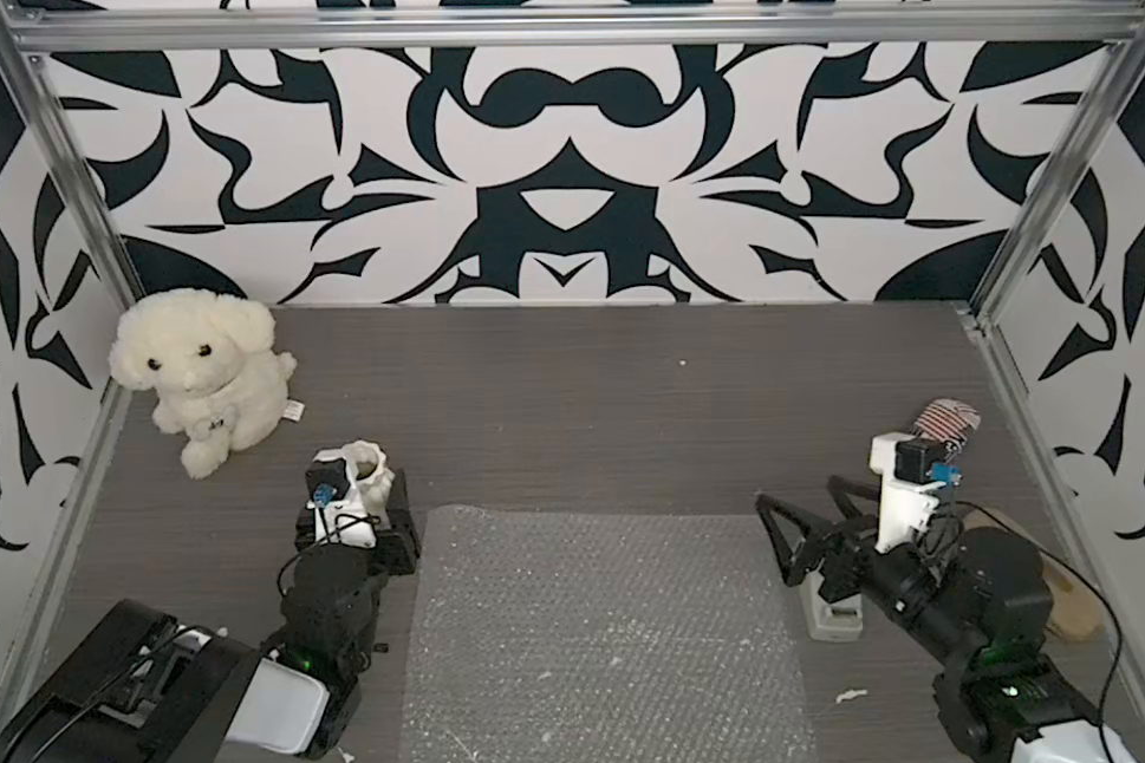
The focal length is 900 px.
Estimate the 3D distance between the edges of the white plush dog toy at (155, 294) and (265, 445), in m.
0.222
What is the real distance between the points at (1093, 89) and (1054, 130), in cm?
6.2
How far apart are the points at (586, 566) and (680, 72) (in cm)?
56.3
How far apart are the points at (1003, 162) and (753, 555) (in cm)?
58.1
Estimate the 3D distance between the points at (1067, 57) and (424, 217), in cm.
77.1
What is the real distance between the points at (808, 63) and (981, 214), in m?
0.335
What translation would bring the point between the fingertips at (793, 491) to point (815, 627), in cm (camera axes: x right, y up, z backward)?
5.8, -15.2, -11.7
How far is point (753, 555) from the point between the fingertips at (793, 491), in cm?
20.2
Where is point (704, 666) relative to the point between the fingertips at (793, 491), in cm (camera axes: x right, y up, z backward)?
-5.9, -18.8, -10.2
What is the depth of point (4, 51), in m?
0.947
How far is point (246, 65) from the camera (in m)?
0.991
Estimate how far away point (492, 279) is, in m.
1.246
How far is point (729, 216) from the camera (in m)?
1.166
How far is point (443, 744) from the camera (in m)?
0.861
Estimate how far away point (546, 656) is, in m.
0.920
